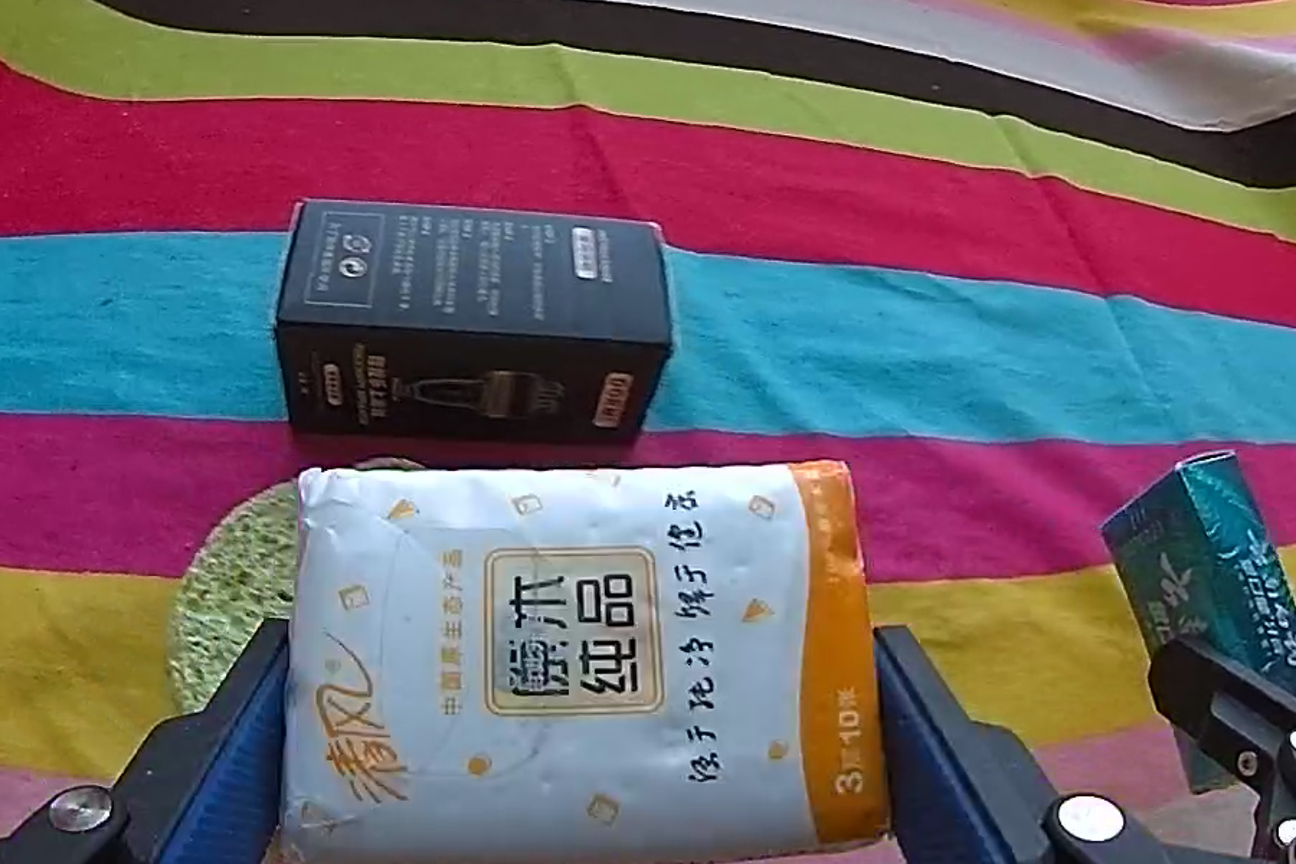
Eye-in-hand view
### If the green round sponge were pushed directly toward the centre of the photo, which way would it move in the image, right or left?
Right.

### If we cropped this photo down to only its left half, would the green round sponge still be in it?
Yes.

